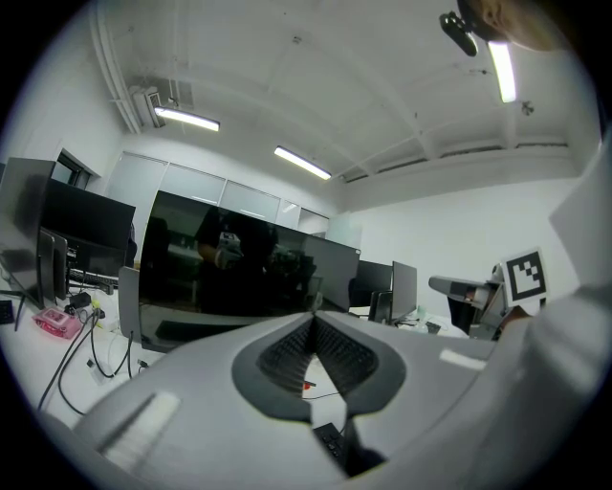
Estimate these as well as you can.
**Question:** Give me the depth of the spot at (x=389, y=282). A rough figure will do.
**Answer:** 129 centimeters

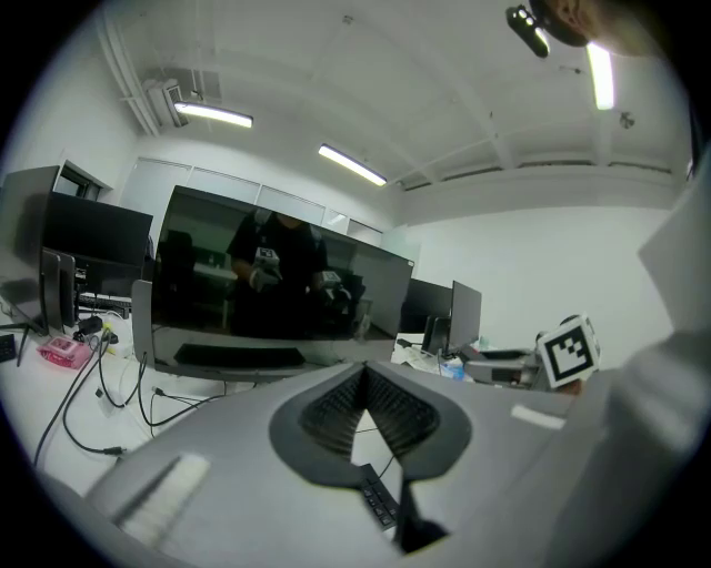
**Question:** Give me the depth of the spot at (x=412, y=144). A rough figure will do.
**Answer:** 231 centimeters

